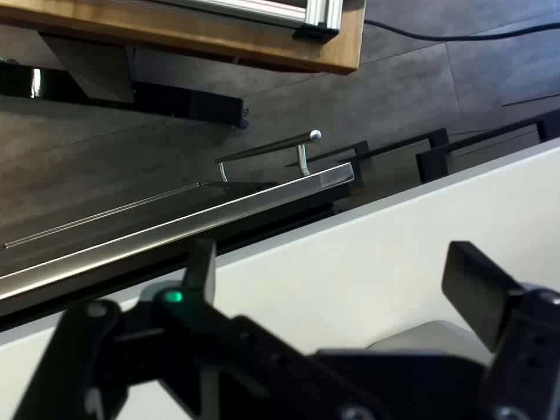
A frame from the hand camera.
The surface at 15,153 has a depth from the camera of 1.106 m.
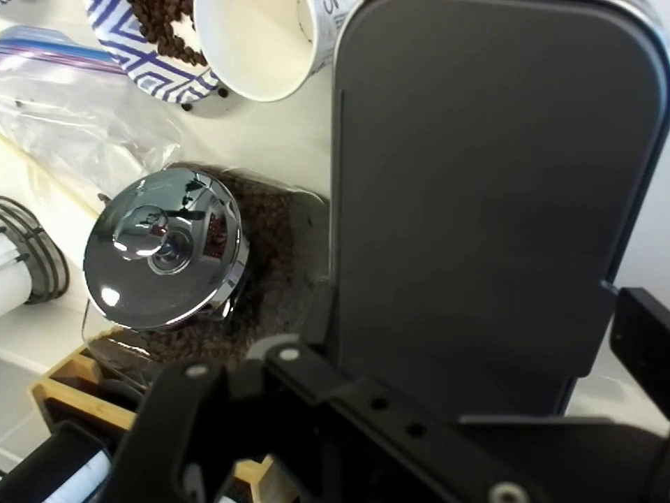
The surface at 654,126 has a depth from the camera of 0.159 m.
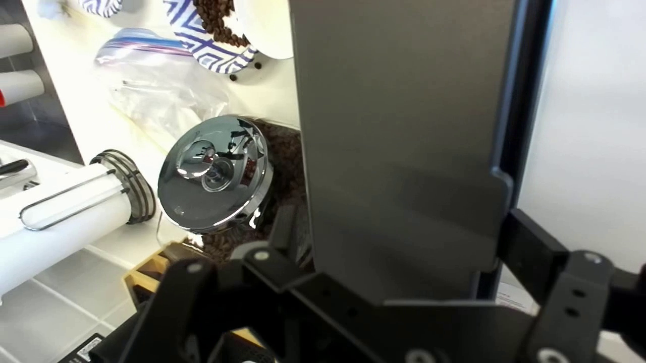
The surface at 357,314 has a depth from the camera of 0.083 m.
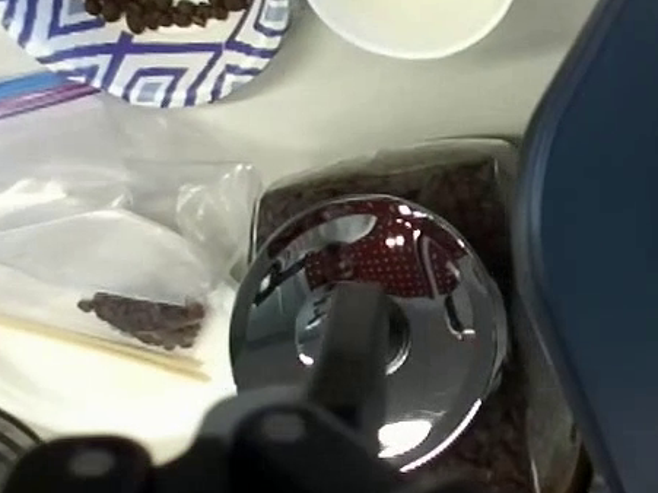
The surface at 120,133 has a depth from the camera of 0.592 m.
